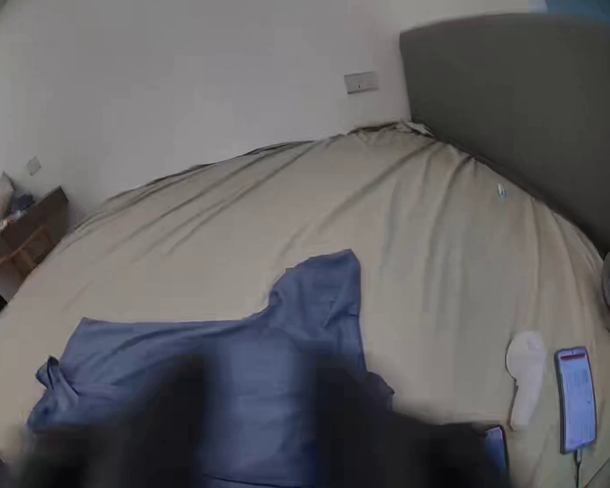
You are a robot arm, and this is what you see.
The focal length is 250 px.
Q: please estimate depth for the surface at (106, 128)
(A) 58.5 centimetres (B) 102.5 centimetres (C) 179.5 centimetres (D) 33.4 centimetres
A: B
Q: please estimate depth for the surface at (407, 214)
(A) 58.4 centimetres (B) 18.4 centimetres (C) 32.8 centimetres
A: A
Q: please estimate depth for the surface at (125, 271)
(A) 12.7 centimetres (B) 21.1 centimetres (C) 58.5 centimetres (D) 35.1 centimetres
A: C
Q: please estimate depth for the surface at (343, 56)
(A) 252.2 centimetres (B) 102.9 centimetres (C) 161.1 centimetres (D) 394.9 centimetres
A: B
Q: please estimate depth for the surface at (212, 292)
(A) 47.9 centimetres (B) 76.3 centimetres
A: A
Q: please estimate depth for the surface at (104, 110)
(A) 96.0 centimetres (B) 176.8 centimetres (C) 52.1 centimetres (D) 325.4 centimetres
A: A
